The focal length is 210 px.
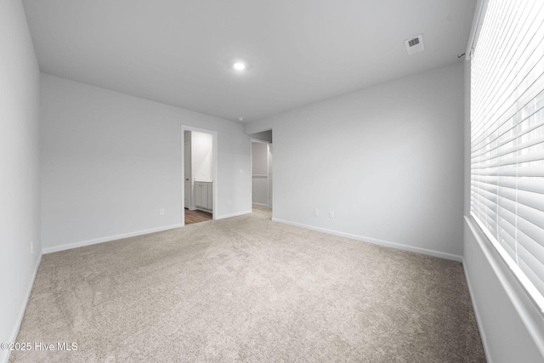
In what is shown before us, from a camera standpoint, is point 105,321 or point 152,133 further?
point 152,133

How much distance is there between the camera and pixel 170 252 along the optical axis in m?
2.81

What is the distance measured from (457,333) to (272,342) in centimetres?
122

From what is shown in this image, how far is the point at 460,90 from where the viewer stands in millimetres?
2471

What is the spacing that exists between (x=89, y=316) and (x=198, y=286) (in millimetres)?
780

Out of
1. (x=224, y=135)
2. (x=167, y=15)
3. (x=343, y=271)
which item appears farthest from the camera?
(x=224, y=135)

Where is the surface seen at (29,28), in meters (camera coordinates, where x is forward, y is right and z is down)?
(1.91, -2.21, -1.40)

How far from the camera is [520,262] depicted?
828mm

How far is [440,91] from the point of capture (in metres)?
2.59

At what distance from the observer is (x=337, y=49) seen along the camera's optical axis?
2.23 metres

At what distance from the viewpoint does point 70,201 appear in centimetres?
297

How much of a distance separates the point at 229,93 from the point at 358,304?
3286 mm

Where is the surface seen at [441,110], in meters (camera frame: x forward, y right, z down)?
(2.59, 2.10, -0.88)

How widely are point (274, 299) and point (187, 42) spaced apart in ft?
8.44

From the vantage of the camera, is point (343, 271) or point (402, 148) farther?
point (402, 148)

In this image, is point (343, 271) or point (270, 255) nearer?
point (343, 271)

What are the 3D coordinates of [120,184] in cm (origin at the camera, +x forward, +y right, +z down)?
(343, -248, 4)

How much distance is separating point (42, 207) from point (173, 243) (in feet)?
5.58

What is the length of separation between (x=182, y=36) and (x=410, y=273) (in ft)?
10.9

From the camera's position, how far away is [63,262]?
8.18 feet

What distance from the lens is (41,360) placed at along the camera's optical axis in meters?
1.19

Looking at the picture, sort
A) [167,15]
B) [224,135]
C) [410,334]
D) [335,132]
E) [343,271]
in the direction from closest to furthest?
[410,334]
[167,15]
[343,271]
[335,132]
[224,135]

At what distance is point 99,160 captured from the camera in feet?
10.5
